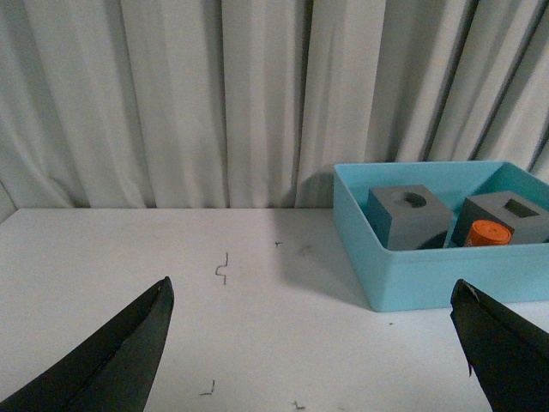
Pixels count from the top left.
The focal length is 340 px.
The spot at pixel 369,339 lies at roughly 40cm from the camera.
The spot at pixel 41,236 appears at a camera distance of 56cm.
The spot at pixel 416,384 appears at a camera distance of 35cm.
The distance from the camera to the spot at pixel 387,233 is 48cm.
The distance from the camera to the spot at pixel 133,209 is 63cm.
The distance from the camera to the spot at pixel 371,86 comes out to 52cm.
